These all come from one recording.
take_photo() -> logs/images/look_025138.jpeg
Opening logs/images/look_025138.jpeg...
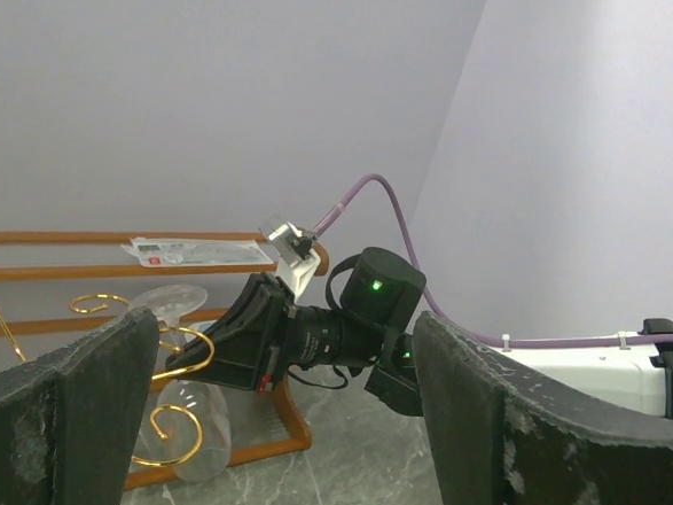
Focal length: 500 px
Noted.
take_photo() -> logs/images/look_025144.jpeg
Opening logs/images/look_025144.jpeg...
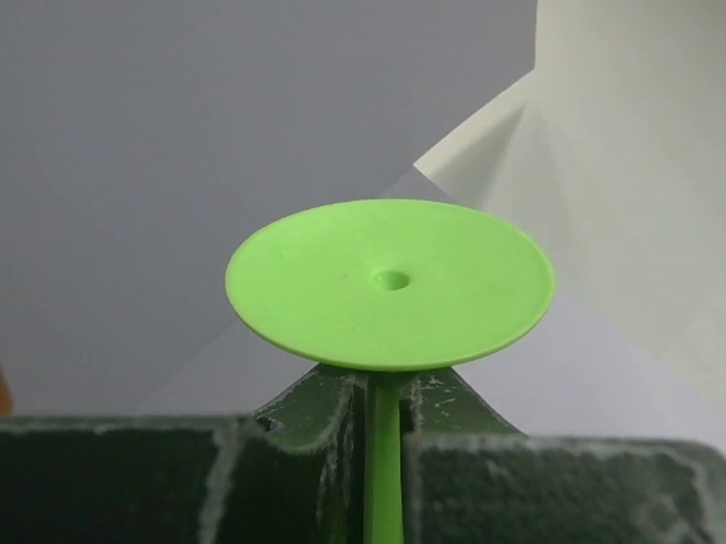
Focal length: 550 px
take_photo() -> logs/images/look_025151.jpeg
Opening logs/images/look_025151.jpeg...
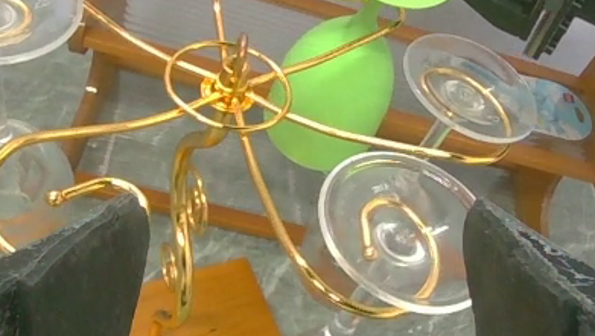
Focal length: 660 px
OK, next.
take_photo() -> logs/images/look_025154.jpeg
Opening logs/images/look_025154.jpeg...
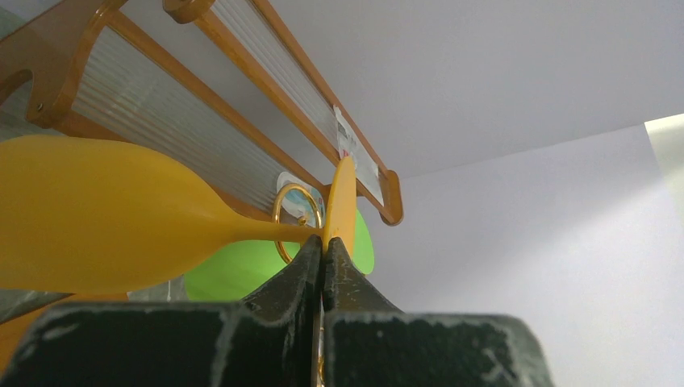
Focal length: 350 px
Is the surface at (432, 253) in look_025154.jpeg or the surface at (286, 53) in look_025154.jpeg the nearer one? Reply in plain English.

Of the surface at (286, 53) in look_025154.jpeg and the surface at (432, 253) in look_025154.jpeg, the one nearer the lens is the surface at (286, 53) in look_025154.jpeg.

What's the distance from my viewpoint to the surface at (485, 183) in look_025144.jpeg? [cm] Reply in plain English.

The surface at (485, 183) in look_025144.jpeg sits 110.7 centimetres from the camera.

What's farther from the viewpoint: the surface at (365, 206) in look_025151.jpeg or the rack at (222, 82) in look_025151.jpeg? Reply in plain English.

Of the surface at (365, 206) in look_025151.jpeg and the rack at (222, 82) in look_025151.jpeg, the one farther from the camera is the rack at (222, 82) in look_025151.jpeg.

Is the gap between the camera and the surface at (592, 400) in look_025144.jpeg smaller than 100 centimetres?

yes

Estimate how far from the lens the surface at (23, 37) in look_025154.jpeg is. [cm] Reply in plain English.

The depth of the surface at (23, 37) in look_025154.jpeg is 31.7 centimetres.

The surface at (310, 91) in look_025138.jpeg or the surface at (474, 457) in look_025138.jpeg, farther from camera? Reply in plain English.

From the camera's viewpoint, the farther of the surface at (310, 91) in look_025138.jpeg and the surface at (474, 457) in look_025138.jpeg is the surface at (310, 91) in look_025138.jpeg.

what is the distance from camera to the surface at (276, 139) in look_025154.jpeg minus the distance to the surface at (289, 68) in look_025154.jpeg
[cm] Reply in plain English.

The additional distance from the camera to the surface at (276, 139) in look_025154.jpeg, beyond the surface at (289, 68) in look_025154.jpeg, is 27.8 centimetres.

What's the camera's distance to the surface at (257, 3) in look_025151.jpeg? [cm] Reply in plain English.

Looking through the camera, the surface at (257, 3) in look_025151.jpeg is about 61.4 centimetres away.

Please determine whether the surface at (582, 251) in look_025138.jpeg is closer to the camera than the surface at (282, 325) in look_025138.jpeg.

no

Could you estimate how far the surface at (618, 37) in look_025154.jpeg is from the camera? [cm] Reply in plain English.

Measured from the camera, the surface at (618, 37) in look_025154.jpeg is 55.1 centimetres away.

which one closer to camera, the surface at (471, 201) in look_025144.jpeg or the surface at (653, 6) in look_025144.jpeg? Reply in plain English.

Measured from the camera, the closer of the surface at (471, 201) in look_025144.jpeg and the surface at (653, 6) in look_025144.jpeg is the surface at (471, 201) in look_025144.jpeg.

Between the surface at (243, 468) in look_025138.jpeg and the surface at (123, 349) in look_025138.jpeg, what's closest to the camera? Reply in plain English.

In the depth comparison of the surface at (243, 468) in look_025138.jpeg and the surface at (123, 349) in look_025138.jpeg, the closer one is the surface at (123, 349) in look_025138.jpeg.

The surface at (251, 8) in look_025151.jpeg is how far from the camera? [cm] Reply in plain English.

The distance between the lens and the surface at (251, 8) in look_025151.jpeg is 61.1 centimetres.

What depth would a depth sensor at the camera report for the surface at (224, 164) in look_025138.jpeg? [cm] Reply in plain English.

The surface at (224, 164) in look_025138.jpeg lies at roughly 79.7 centimetres from the camera.

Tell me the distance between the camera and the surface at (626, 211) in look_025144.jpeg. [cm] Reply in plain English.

The surface at (626, 211) in look_025144.jpeg lies at roughly 101.4 centimetres from the camera.

